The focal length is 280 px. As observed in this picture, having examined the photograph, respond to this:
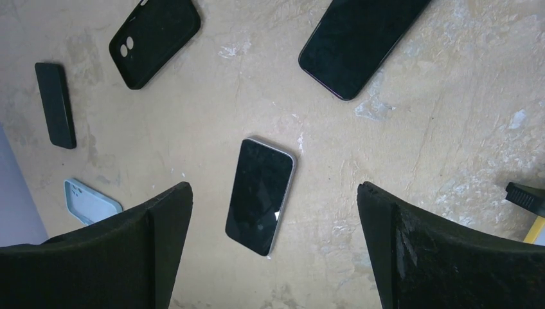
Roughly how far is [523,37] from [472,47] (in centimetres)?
3.2

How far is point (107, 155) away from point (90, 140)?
45 millimetres

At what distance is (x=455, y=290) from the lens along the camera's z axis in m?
0.069

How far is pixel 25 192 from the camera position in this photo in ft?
2.073

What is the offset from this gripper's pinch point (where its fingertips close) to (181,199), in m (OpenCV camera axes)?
(-0.044, 0.004, -0.017)

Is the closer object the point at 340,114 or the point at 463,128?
the point at 463,128

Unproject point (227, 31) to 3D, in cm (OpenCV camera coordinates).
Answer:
(-5.6, -14.4, 31.4)

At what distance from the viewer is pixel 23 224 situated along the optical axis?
623 mm

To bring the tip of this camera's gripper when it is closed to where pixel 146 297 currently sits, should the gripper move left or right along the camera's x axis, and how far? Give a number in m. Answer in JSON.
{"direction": "left", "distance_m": 0.045}

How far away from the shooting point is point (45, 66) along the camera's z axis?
0.464 meters

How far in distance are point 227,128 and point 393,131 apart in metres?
0.191

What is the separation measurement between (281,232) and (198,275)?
0.593 feet

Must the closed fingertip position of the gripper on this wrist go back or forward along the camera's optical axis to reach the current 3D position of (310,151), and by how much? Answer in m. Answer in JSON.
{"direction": "forward", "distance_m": 0.156}

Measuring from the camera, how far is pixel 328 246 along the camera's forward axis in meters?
0.324

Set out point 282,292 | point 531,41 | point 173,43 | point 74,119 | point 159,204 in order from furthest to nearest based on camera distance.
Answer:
point 74,119
point 282,292
point 173,43
point 531,41
point 159,204

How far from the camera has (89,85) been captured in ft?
1.448

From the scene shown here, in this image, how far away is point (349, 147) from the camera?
11.24 inches

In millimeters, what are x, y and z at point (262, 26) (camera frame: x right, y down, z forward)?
(-16, -141, 295)

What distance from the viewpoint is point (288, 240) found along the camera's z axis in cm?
34.5

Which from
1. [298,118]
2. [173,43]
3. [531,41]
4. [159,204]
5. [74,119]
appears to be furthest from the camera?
[74,119]

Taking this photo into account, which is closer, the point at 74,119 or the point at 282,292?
the point at 282,292

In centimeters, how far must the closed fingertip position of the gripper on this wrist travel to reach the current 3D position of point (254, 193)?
19.4

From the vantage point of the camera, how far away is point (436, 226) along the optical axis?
0.284ft

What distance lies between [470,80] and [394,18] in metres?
0.081

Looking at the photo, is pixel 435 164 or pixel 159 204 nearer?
pixel 159 204

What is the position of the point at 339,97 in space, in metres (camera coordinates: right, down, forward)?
(0.060, -0.060, 0.273)

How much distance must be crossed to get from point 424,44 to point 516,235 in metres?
0.184
